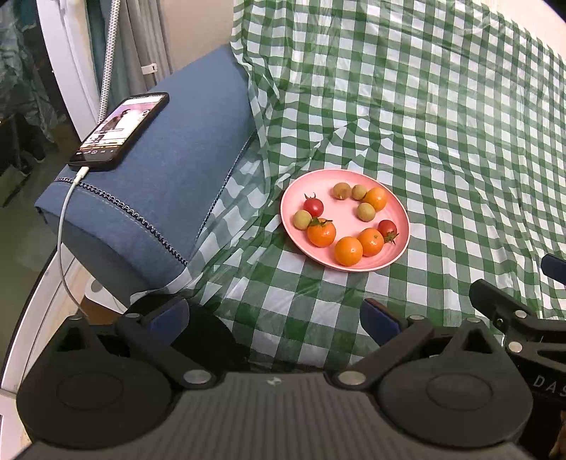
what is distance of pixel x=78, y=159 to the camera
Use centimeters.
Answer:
21.8cm
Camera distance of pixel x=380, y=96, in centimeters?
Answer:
55.1cm
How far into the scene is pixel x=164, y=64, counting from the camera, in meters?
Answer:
0.777m
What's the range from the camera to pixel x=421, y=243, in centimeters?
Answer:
37.0cm
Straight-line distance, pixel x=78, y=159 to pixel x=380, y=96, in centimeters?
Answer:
63.6cm
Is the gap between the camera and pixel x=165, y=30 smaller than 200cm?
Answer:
yes
